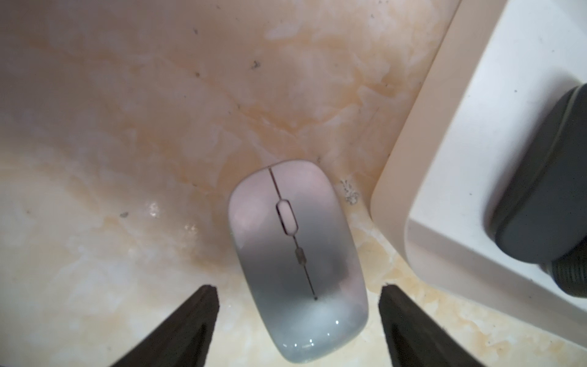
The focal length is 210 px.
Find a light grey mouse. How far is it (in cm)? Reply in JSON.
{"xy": [294, 245], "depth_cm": 8.8}
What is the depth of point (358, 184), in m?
0.123
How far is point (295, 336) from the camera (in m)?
0.088
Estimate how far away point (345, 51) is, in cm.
11.3
